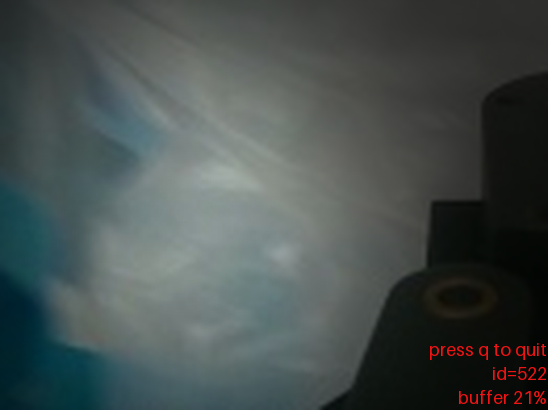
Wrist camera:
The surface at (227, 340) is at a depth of 14.9 cm.
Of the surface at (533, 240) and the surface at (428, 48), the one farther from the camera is the surface at (428, 48).
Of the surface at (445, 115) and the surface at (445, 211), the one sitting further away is the surface at (445, 115).
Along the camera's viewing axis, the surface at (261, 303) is 15.2 cm out.
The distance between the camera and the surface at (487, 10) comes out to 16.9 cm.
